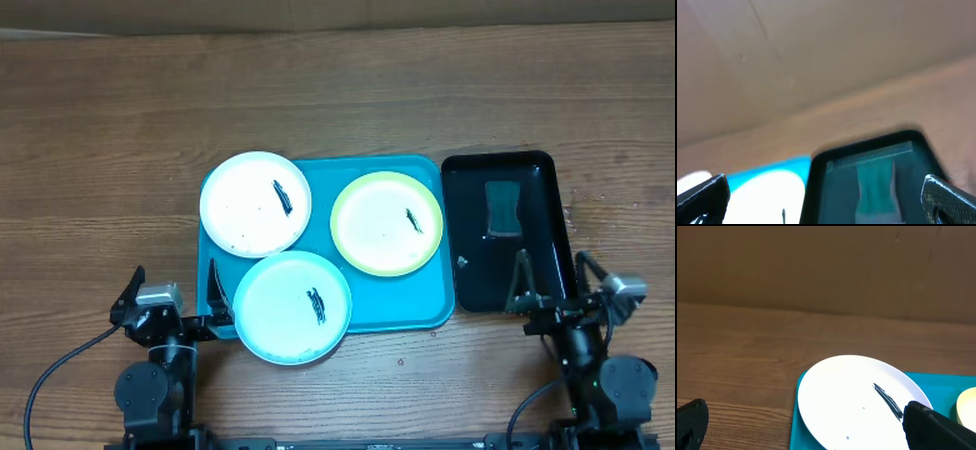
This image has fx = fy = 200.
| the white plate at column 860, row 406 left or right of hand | right |
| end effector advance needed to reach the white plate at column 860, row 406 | 15.5 cm |
